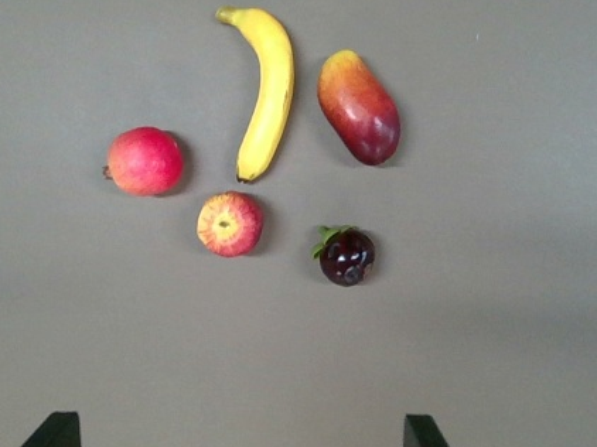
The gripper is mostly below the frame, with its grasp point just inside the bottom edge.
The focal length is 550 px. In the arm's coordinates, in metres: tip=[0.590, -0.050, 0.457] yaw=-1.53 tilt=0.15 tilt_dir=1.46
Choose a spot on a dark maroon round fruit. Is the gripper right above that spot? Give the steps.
Dark maroon round fruit: at (345, 251)
Where the gripper would land: (324, 267)
Offset right in the picture ≈ 0.023 m
Offset up in the picture ≈ 0.017 m
Picture right, in the arm's axes = (cos(yaw), sin(yaw)) = (cos(-1.53), sin(-1.53)) = (0.041, -0.999)
Picture up, in the arm's axes = (-sin(yaw), cos(yaw)) = (0.999, 0.041)
Move = offset right × picture right + offset up × picture up = 0.023 × (0.041, -0.999) + 0.017 × (0.999, 0.041) = (0.018, -0.022) m
New position = tip + move = (0.590, -0.050) + (0.018, -0.022) = (0.608, -0.072) m
Distance to move = √(0.018² + (-0.022)²) = 0.028 m
Lined up (within 0.02 m)? 0.028 ≥ 0.02, so no
